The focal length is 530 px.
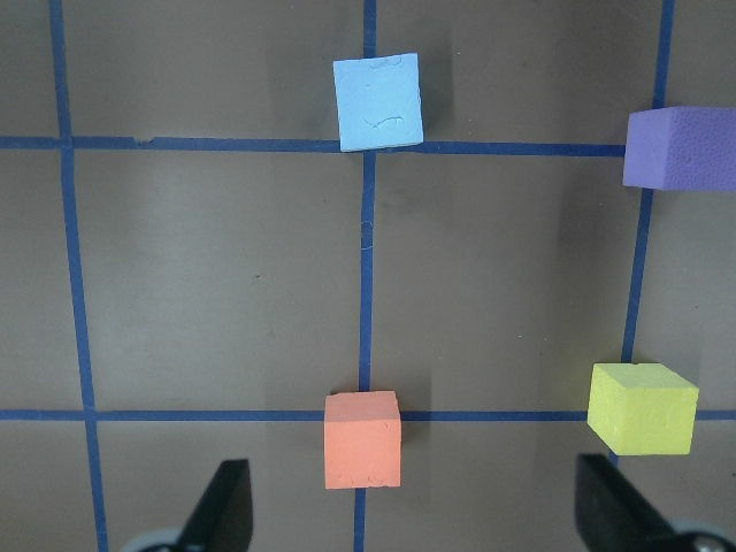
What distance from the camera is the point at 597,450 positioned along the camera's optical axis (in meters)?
0.50

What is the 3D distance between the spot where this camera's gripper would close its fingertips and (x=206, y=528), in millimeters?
67

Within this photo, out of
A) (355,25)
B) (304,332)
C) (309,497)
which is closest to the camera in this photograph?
(355,25)

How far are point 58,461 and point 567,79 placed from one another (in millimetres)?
555

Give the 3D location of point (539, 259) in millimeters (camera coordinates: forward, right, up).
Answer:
(462, 146, 14)

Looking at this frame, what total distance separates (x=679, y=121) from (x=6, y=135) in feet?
1.69

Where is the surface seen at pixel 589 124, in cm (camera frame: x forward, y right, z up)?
(44.0, 18.0, 12.5)

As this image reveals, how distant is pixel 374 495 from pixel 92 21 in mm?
468

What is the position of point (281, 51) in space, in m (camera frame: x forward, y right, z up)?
(0.422, -0.070, 0.178)

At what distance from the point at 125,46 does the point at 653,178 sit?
0.42 m

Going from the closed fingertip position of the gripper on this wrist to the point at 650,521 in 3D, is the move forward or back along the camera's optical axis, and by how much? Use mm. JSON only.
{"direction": "back", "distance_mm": 49}

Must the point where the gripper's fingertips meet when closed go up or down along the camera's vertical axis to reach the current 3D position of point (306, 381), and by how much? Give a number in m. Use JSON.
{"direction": "down", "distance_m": 0.036}

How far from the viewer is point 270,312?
0.46m

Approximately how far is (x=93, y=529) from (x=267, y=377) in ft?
0.74

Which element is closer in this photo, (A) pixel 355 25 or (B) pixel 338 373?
(A) pixel 355 25

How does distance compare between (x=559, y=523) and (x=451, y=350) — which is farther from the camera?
(x=559, y=523)

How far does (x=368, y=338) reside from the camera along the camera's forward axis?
47.1cm

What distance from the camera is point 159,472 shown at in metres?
0.49

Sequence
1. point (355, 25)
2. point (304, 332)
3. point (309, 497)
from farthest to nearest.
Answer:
point (309, 497)
point (304, 332)
point (355, 25)

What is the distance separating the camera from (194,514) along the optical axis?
117mm

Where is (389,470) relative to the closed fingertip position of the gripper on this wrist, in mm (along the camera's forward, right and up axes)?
(270, 3, -99)

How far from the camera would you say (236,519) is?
0.426 ft

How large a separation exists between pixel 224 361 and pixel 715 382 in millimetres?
447

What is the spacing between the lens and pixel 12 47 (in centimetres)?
41.5

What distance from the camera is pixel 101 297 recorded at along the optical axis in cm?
45.7

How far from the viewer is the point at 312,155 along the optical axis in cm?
43.9
